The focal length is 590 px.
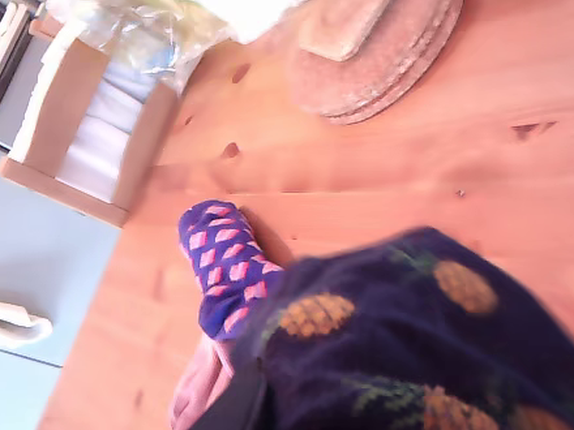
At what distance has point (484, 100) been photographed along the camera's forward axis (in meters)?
0.435

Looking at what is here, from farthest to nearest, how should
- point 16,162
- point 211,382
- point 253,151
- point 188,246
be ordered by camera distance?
point 16,162
point 253,151
point 188,246
point 211,382

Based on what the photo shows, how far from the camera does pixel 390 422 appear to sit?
9.5cm

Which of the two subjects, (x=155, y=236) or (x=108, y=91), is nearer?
(x=155, y=236)

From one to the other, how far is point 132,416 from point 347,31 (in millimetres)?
439

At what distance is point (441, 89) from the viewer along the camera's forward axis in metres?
0.475

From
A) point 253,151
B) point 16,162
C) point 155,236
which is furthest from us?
point 16,162

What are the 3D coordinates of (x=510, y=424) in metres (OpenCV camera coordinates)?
(0.041, 0.038, 0.107)

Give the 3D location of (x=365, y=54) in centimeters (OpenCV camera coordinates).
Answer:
(6.7, -13.6, 51.5)

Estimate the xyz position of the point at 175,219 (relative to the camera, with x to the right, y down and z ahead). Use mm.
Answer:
(-141, 6, 744)

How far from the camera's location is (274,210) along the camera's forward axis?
58.0 cm

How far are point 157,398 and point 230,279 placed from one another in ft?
0.586

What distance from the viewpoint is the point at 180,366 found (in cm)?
58.3

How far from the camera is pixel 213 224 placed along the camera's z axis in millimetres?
565

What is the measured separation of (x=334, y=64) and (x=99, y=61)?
0.481 meters

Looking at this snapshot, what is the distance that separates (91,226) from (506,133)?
196.2 centimetres

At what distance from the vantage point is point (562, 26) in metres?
0.412

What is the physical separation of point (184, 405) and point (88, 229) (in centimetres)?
177.2

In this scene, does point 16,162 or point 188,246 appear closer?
point 188,246

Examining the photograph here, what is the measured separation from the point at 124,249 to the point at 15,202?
4.503ft

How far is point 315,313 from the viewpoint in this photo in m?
0.120

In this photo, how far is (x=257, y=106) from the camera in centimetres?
70.7

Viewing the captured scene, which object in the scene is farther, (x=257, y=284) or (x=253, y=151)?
(x=253, y=151)
